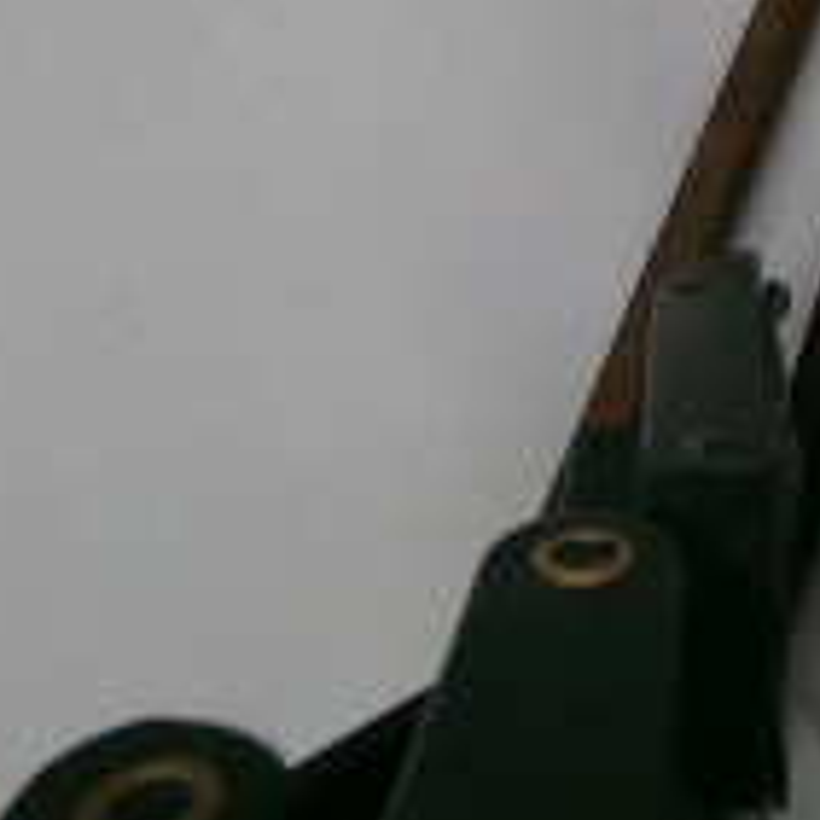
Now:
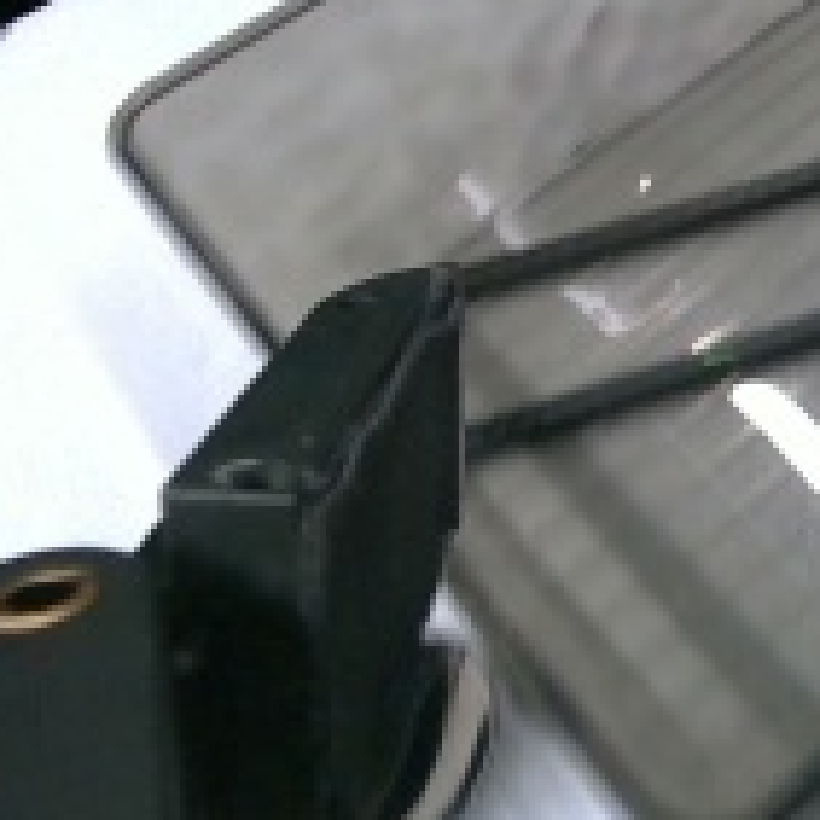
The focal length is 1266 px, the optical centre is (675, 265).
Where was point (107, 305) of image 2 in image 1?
out of view
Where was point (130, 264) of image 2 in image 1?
out of view
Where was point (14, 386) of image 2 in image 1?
out of view
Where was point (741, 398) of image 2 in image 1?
out of view
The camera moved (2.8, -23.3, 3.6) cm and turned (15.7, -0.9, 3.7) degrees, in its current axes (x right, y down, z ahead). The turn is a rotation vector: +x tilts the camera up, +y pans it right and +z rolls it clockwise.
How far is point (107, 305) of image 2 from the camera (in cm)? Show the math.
Same point in image 1: out of view, so can't triangulate
Estimated depth ≈ 28.7 cm
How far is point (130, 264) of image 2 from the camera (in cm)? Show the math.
Same point in image 1: out of view, so can't triangulate
Estimated depth ≈ 29.3 cm
